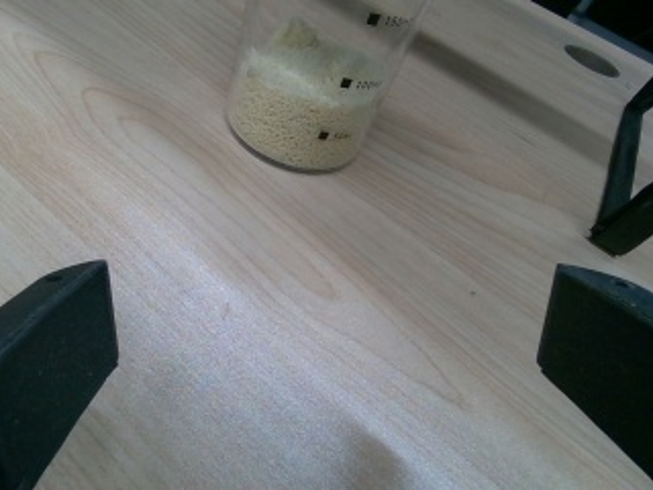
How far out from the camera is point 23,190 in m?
0.126

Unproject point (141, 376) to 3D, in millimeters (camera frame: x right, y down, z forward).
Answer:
(-45, 32, 104)

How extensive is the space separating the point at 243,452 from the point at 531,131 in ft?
0.791

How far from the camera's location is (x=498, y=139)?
246 millimetres

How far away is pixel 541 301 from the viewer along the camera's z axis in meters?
0.172

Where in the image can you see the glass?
(345,82)

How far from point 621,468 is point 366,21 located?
0.150 metres

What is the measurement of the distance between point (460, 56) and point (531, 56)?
3.19 inches

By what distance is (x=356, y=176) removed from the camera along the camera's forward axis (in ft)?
0.603

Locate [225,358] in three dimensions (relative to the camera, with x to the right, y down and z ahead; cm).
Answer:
(-2.7, 3.0, 11.5)

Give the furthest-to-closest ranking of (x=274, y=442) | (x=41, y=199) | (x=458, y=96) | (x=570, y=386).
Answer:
(x=458, y=96)
(x=41, y=199)
(x=274, y=442)
(x=570, y=386)

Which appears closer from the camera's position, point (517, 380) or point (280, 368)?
point (280, 368)

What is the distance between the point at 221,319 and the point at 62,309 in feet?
0.196

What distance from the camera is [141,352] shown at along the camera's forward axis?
10.8cm

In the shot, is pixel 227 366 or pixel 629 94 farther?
pixel 629 94

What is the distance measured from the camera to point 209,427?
10.3cm

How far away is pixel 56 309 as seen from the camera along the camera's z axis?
62 mm

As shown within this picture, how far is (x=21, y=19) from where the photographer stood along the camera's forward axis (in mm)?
179
